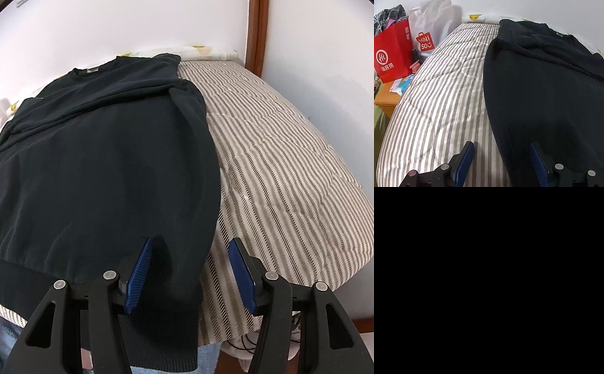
Query: Depth check: is the surface at 409,135 in front of the surface at 461,88 from the camera's point of view? Return a boolean.
Result: true
Query: Depth check: is the surface at 579,63 in front of the black sweatshirt at 557,103 from the camera's point of view? Return a boolean.
Result: false
Query: Depth check: is the surface at 486,126 in front of the surface at 515,34 from the camera's point of view? Return a boolean.
Result: true
Query: Depth check: is the striped mattress at 442,103 in front of the surface at 504,180 from the camera's point of view? Return a boolean.
Result: false
